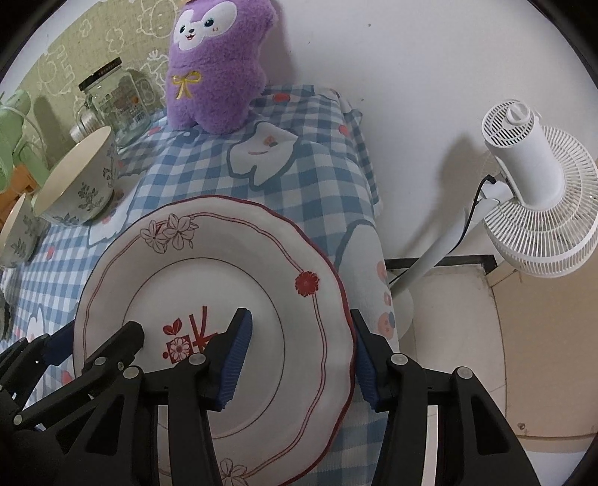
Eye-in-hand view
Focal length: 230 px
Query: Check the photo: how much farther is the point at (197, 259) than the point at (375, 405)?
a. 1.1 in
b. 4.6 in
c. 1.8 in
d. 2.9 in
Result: d.
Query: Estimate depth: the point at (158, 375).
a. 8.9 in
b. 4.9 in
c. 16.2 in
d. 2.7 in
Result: d.
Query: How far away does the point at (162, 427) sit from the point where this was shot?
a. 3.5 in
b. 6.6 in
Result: a.
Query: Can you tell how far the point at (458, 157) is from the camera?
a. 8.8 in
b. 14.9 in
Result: b.
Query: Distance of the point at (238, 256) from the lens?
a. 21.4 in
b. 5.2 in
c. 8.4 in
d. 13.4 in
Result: b.
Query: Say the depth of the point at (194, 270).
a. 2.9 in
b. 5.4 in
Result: b.
